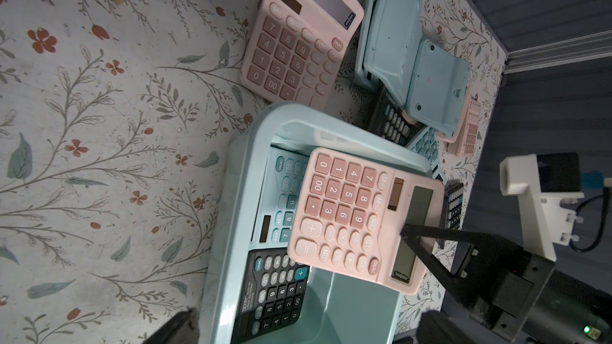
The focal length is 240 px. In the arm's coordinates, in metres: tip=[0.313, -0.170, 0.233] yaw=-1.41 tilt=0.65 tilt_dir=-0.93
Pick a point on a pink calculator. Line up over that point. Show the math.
Pink calculator: pixel (348, 213)
Where the gripper would land: (243, 255)
Gap right in the image ~ 0.121 m
Gap up in the image ~ 0.000 m
Image right, in the arm's axes = (cos(yaw), sin(yaw)) = (cos(-1.41), sin(-1.41)) = (0.160, -0.987)
Image up, in the arm's axes = (-sin(yaw), cos(yaw)) = (0.987, 0.160)
Move = gap right * image right + gap up * image up = 0.121 * (0.160, -0.987) + 0.000 * (0.987, 0.160) = (0.019, -0.119) m
Target = tip + move = (0.313, -0.170) + (0.019, -0.119) = (0.332, -0.289) m
Length of the move = sqrt(0.019**2 + (-0.119)**2) = 0.121 m
Lined up before the move (within 0.02 m)? 0.121 >= 0.02, so no
